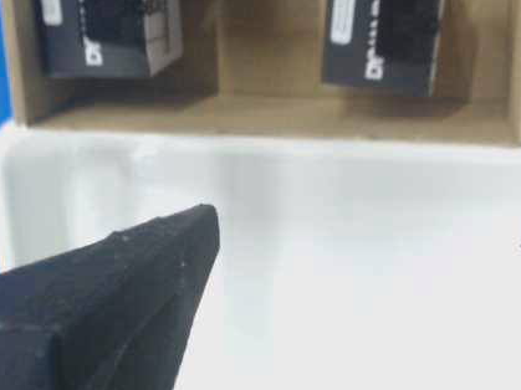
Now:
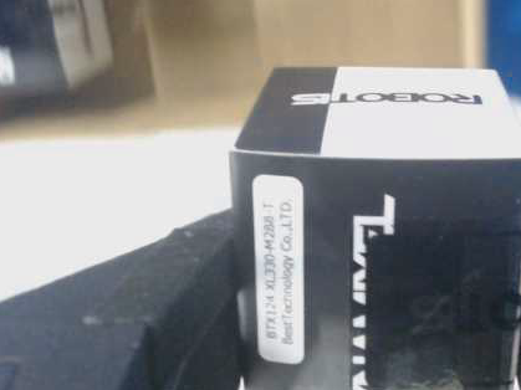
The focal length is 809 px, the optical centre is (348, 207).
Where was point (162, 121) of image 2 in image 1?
[230, 117]
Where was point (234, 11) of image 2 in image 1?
[302, 21]
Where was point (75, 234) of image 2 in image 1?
[122, 212]
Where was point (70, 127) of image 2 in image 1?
[143, 114]
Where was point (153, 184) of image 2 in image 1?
[204, 173]
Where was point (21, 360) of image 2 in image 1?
on the gripper
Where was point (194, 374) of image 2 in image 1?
on the gripper
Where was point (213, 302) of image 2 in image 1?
on the gripper
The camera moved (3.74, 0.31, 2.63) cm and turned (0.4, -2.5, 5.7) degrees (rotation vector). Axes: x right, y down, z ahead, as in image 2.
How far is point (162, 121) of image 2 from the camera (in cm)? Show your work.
In image 1: (230, 117)
Lens distortion: small
Without the rotation = (230, 117) rotated by (-0.4, 2.5, -5.7) degrees = (258, 134)
Disparity in x = 258 - 162 = 96 px
Pixels from centre = 258 - 348 = -90 px
Depth = (focal length * move right - pixels from centre * move ahead) / disparity = (809 * 3.74 - (-90) * 2.63) / 96 = (3025.66 - (-236.7)) / 96 = 3262.36 / 96 = 34.0 cm
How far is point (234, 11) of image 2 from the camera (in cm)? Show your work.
In image 1: (302, 21)
Lens distortion: small
Without the rotation = (302, 21) rotated by (-0.4, 2.5, -5.7) degrees = (319, 31)
Disparity in x = 319 - 234 = 85 px
Pixels from centre = 319 - 348 = -29 px
Depth = (focal length * move right - pixels from centre * move ahead) / disparity = (809 * 3.74 - (-29) * 2.63) / 85 = (3025.66 - (-76.27)) / 85 = 3101.93 / 85 = 36.5 cm
